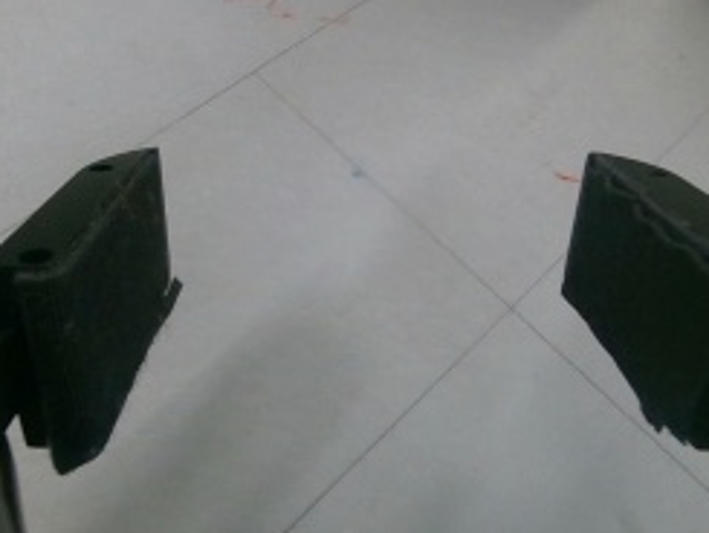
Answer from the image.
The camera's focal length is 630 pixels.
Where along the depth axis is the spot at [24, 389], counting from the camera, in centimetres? Looks like 7.7 centimetres.
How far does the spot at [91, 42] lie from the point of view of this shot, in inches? Somewhere near 6.7 inches.
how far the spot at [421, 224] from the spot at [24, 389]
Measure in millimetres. I get 100 millimetres.
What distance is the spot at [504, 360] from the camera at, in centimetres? The spot at [504, 360] sits about 14.2 centimetres away.
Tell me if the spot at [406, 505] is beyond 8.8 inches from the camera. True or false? False.
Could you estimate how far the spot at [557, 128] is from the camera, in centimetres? The depth is 17.2 centimetres.
